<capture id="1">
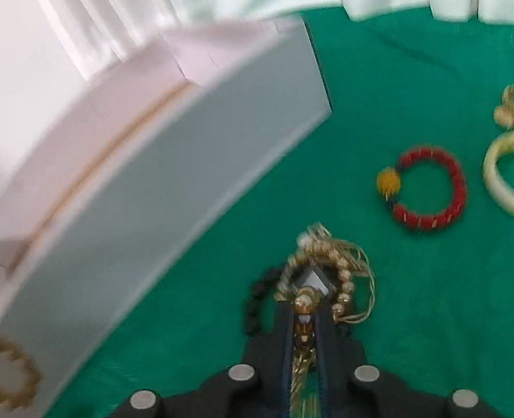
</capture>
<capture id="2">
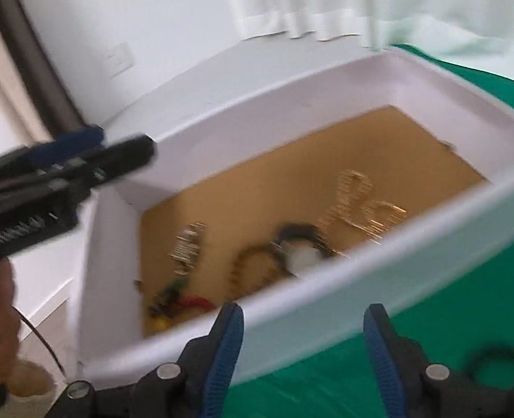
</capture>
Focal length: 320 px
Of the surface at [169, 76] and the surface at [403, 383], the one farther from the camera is the surface at [169, 76].
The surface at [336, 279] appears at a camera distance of 20.1 cm.
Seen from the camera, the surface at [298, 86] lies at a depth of 42.2 cm.
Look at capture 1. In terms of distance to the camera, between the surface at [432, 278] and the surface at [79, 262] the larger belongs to the surface at [79, 262].
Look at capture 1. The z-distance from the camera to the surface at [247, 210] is 26.6 cm.
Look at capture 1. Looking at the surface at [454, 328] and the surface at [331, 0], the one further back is the surface at [331, 0].
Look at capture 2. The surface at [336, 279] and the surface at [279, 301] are 4.0 cm apart.
